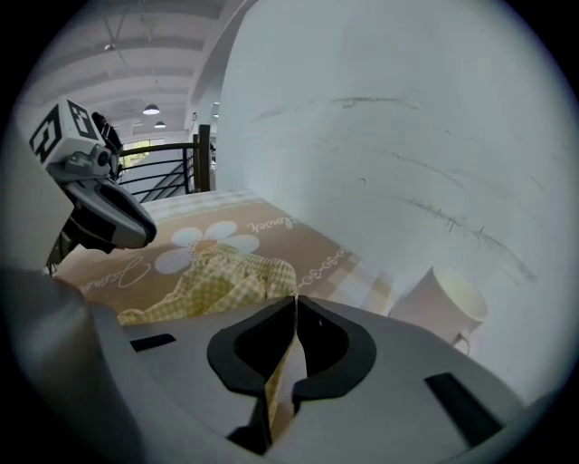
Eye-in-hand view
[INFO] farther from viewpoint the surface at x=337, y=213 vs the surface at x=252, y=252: surface at x=337, y=213
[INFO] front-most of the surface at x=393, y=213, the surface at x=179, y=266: surface at x=179, y=266
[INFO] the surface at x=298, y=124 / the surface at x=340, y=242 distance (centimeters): 29
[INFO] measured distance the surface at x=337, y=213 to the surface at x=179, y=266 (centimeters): 30
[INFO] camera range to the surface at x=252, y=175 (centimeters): 49
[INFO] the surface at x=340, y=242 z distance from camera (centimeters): 28
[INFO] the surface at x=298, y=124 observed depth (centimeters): 28
